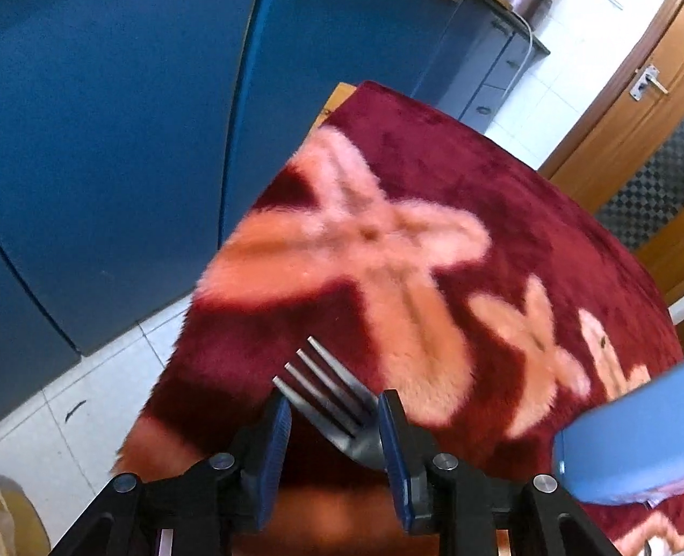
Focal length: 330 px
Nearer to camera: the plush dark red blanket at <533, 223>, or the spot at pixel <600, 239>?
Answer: The plush dark red blanket at <533, 223> is in front.
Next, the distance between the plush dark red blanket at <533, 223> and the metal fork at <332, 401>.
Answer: Estimated: 8.7 inches.
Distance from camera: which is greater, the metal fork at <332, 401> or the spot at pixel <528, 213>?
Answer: The spot at pixel <528, 213>, it's more distant.
